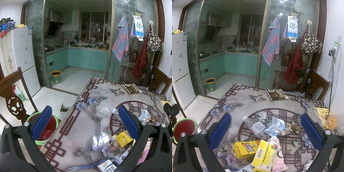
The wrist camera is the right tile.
Operator: Judging from the image, how far is the patterned table located at (x=237, y=108) from the crushed plastic bottle located at (x=255, y=127) (centimeters)? Answer in a sentence.
Robot: Taking depth into account, the patterned table located at (x=237, y=108) and the crushed plastic bottle located at (x=255, y=127) are 21.6cm apart.
Operator: Pick the nearer of the surface at (x=279, y=155) and the surface at (x=252, y=37). Answer in a sentence.
Robot: Of the surface at (x=252, y=37) and the surface at (x=279, y=155), the one nearer the lens is the surface at (x=279, y=155).
Operator: What's the range from the camera to the patterned table located at (x=237, y=108) (centimeters)? Answer in a sentence.
Robot: Looking through the camera, the patterned table located at (x=237, y=108) is about 53.4cm away.
Operator: Report the point-to-point distance between the surface at (x=331, y=105) and the surface at (x=252, y=37). I need it in centimeters. Answer in a sentence.
Robot: The estimated distance from the surface at (x=252, y=37) to the surface at (x=331, y=105) is 308.0cm.
Operator: How much is the distance from the surface at (x=245, y=30) to the surface at (x=302, y=37) (centimeters)? Answer in a sentence.
Robot: The straight-line distance between the surface at (x=245, y=30) and the surface at (x=302, y=37) is 257.1cm.
